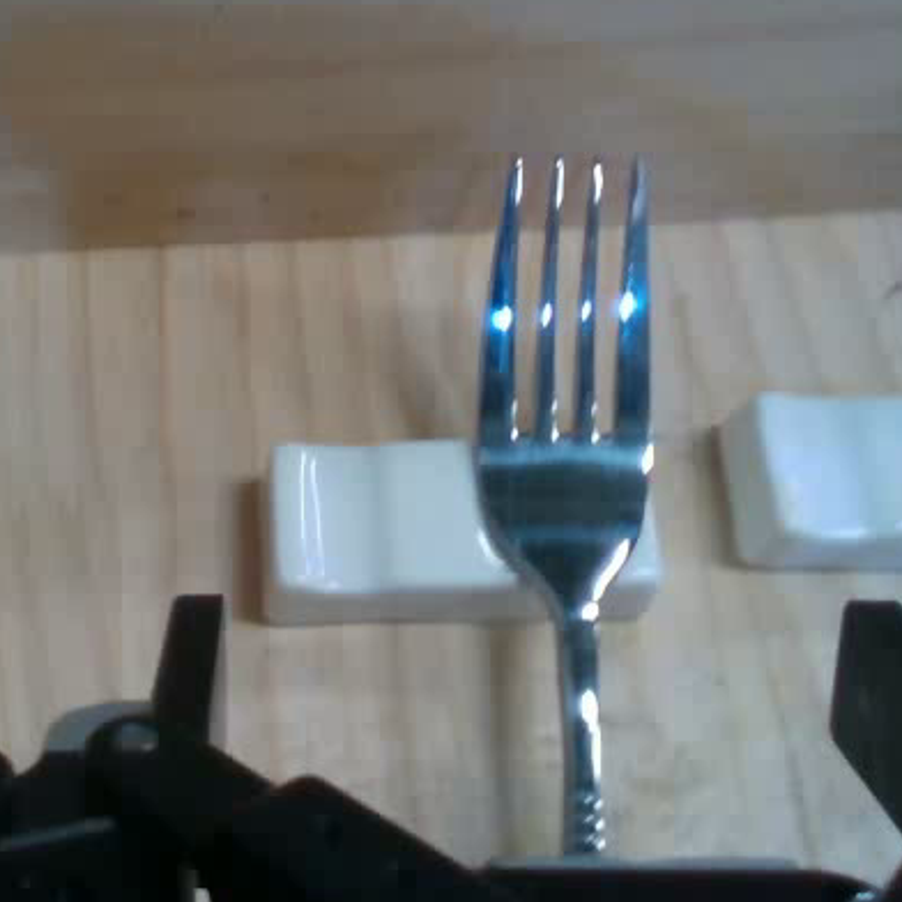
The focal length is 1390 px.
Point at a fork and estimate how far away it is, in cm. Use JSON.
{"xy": [562, 495], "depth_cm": 25.8}
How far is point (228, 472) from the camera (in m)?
0.28
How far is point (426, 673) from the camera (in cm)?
26.4
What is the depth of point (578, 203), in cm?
30.2
